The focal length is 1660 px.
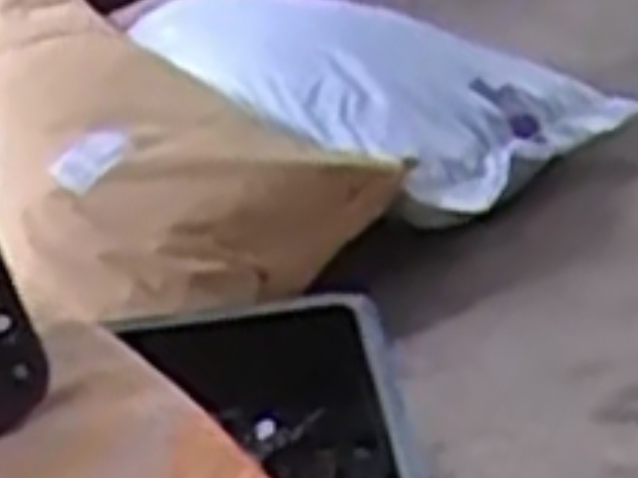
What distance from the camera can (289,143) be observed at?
59.03 inches

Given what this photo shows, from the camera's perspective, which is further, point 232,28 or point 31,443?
point 232,28

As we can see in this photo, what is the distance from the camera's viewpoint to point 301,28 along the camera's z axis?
1.444 meters

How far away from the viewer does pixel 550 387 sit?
150.8cm

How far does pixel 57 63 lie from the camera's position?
4.997 ft

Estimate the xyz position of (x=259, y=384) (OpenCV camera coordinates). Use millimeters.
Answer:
(-42, 104, 1184)

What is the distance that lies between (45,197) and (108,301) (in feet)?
0.342

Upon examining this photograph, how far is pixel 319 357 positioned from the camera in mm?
1140

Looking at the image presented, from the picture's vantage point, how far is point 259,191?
139.8cm

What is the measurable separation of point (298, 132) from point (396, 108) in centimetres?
11.7

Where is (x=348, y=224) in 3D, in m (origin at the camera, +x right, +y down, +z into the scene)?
(0.026, -0.013, 1.458)

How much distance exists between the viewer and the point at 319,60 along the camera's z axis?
4.695 feet

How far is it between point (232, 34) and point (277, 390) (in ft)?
1.448

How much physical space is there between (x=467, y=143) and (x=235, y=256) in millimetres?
219

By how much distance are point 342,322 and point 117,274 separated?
318 millimetres

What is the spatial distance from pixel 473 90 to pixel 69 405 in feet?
3.203

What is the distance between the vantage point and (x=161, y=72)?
1530 millimetres

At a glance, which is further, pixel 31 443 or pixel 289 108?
pixel 289 108

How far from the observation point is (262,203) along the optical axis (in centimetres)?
139.9

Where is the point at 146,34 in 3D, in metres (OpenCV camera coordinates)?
(-0.165, -0.196, 1.580)
